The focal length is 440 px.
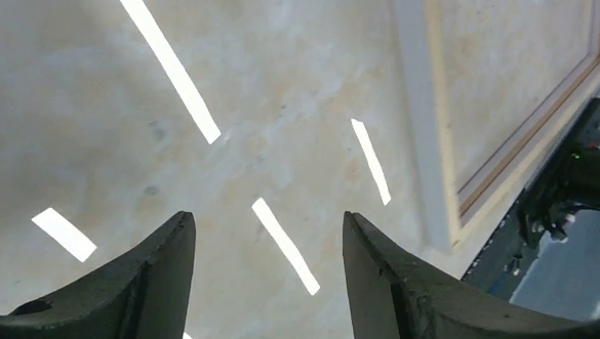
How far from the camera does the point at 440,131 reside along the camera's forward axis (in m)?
0.30

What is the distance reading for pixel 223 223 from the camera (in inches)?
8.47

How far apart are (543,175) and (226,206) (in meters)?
0.40

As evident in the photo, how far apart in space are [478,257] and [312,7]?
0.32m

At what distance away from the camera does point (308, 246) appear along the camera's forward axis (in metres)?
0.26

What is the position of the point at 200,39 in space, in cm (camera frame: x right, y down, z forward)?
(-4.2, -5.4, 18.1)

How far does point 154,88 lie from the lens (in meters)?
0.17

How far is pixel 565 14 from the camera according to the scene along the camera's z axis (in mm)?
432

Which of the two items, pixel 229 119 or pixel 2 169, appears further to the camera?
pixel 229 119

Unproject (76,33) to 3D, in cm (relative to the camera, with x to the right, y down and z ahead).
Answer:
(-7.8, -4.7, 14.7)

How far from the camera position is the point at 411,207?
0.33 m

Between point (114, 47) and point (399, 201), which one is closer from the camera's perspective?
point (114, 47)

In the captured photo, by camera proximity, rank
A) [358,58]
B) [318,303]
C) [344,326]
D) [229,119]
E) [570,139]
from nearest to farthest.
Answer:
[229,119], [358,58], [318,303], [344,326], [570,139]

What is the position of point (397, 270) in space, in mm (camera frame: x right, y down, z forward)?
(20, 21, 93)

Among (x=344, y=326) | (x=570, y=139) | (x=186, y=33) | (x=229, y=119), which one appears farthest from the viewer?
(x=570, y=139)

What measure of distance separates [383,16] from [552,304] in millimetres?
575

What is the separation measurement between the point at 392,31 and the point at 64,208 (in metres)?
0.20

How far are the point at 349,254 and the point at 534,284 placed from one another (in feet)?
1.74

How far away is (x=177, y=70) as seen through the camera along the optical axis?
17.8 cm

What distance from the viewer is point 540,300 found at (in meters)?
0.61

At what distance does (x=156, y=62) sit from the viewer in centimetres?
17.0

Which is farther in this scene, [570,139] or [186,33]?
[570,139]

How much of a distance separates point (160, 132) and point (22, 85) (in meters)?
0.05
